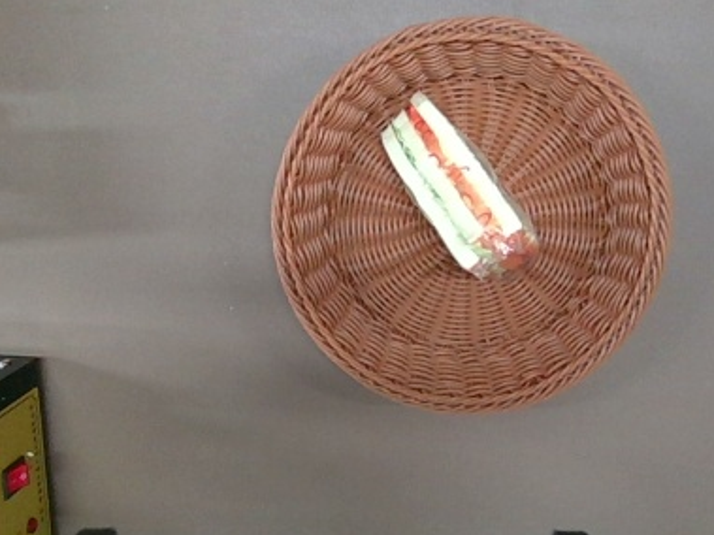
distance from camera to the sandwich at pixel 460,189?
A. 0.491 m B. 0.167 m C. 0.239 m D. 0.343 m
A. 0.491 m
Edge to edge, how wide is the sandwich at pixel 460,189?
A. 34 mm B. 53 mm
B. 53 mm
